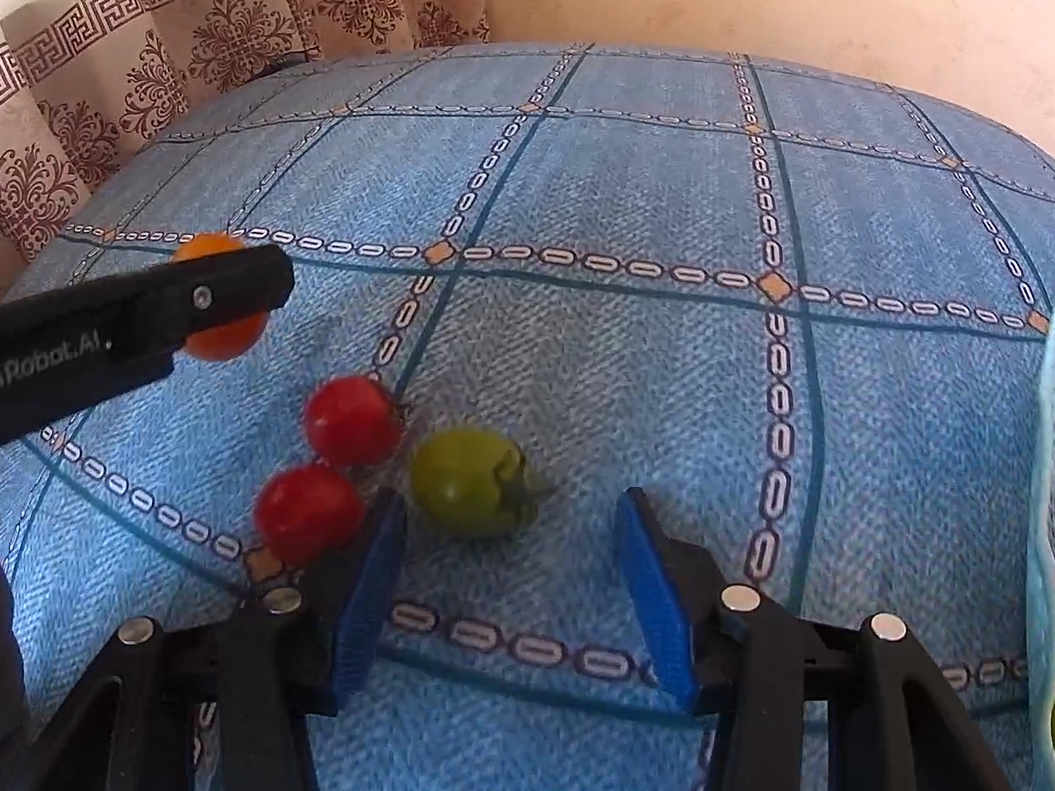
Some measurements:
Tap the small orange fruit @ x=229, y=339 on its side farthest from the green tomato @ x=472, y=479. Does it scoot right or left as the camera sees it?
Right.
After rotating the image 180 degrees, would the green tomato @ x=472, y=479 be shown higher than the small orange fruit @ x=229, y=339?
Yes.
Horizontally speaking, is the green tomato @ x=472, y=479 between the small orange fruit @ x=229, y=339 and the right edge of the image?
Yes.
